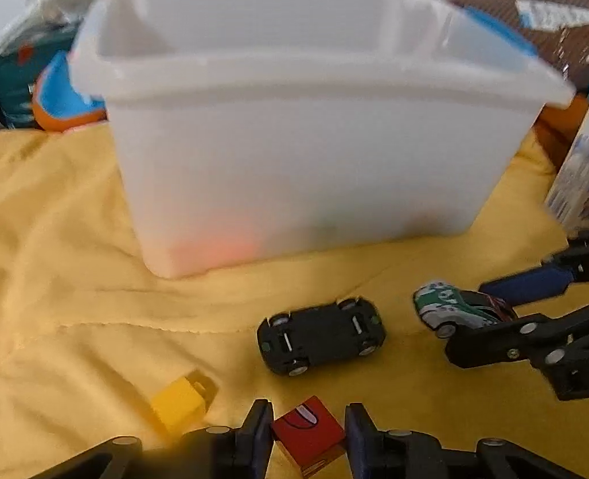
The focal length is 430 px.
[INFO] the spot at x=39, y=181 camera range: 10.7 inches
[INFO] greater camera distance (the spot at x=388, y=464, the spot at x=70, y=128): the spot at x=70, y=128
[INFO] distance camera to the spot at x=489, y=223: 12.2 inches
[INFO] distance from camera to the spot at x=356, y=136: 8.1 inches
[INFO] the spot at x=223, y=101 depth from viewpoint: 6.6 inches
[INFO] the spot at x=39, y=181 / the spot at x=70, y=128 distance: 4.5 inches
